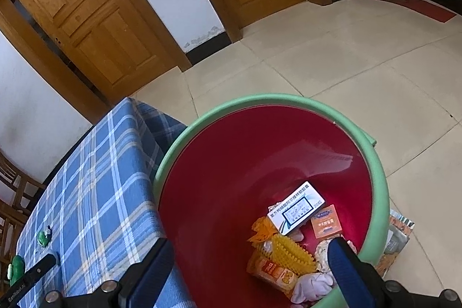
If your eyes travel up the frame, which of the orange packet @ <326, 220> or the white wad is the final one they meet?
the orange packet

If the image were cropped to keep only x < width / 2, would the white wad be cut out?
yes

From which side should air be blown at the white wad to move it away from the photo's middle, right or left?
left

Tearing strips off a print of this image starting at its top, which of the white wad or the orange packet @ <326, 220> is torn away first?
the orange packet

